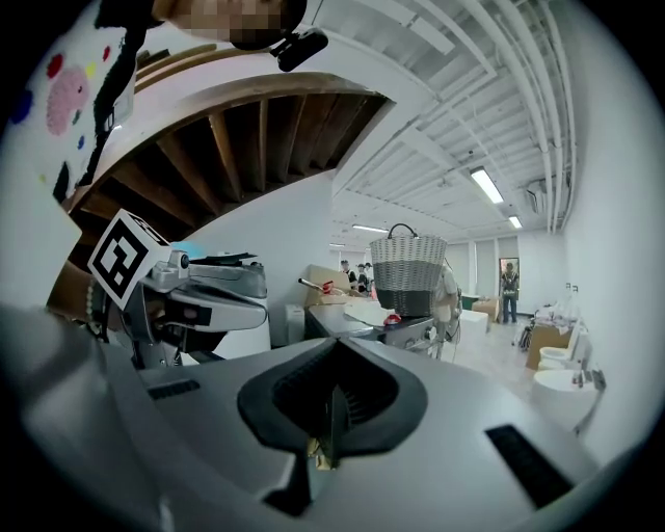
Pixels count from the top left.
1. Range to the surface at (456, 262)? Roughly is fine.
about 15 feet
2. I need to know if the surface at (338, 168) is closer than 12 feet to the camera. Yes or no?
yes
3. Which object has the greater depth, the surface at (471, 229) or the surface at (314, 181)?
the surface at (471, 229)
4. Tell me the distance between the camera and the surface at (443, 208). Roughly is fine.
about 10 feet
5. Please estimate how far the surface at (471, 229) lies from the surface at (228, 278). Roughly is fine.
about 19 feet
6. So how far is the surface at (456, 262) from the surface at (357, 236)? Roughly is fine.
about 12 feet
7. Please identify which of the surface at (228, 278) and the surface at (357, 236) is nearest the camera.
the surface at (228, 278)
